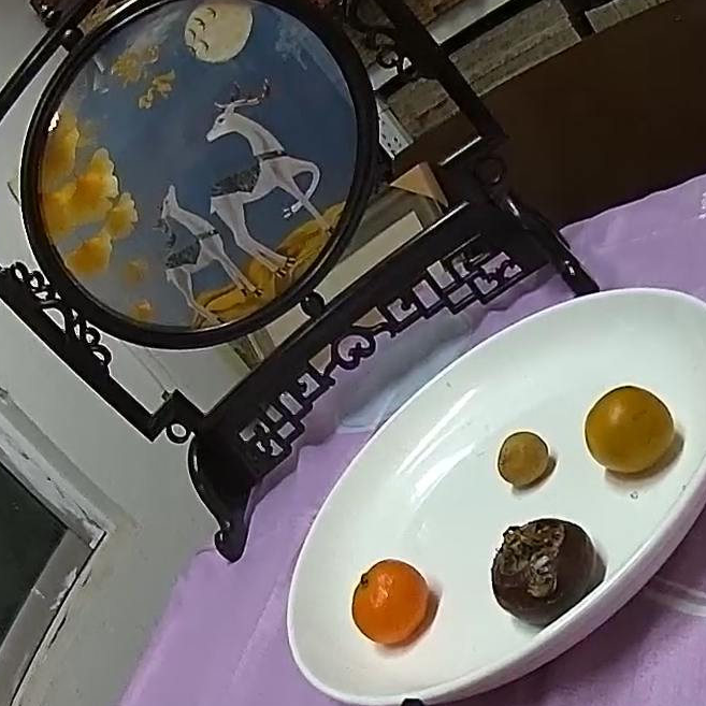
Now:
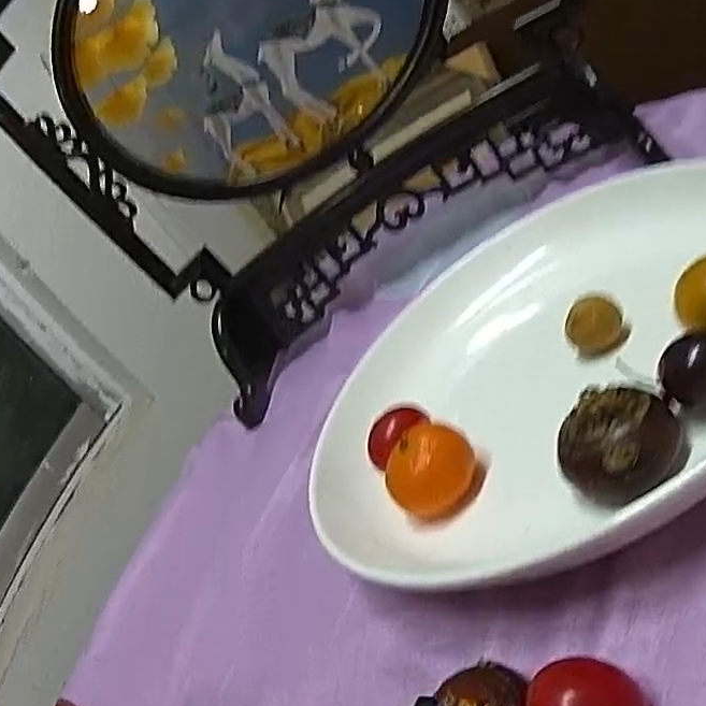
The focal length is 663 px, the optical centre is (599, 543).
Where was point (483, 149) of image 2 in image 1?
[423, 286]
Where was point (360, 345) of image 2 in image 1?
[325, 481]
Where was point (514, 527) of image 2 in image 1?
[463, 648]
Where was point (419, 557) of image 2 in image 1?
[385, 680]
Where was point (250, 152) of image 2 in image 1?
[211, 300]
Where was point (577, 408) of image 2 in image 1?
[504, 546]
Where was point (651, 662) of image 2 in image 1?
out of view
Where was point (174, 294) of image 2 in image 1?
[151, 435]
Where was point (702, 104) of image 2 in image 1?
[623, 219]
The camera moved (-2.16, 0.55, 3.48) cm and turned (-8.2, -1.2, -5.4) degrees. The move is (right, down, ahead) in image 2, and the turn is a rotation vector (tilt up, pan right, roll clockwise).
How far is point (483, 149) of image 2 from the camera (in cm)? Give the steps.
In image 1: (423, 286)
Lens distortion: too large to triangulate
Depth by eye ≈ 43.2 cm
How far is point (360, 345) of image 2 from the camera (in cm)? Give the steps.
In image 1: (325, 481)
Lens distortion: too large to triangulate
Depth by eye ≈ 45.3 cm
